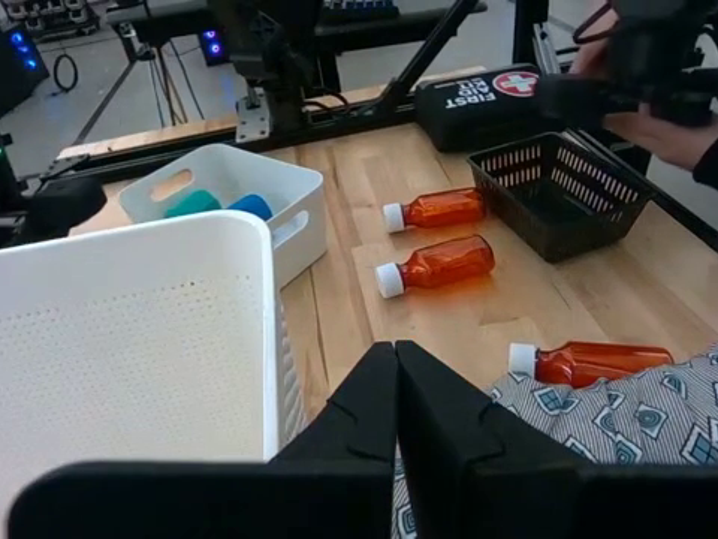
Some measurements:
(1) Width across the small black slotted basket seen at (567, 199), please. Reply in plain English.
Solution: 6.6 in
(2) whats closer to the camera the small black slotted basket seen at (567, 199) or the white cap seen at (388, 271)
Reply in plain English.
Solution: The white cap is the nearer one.
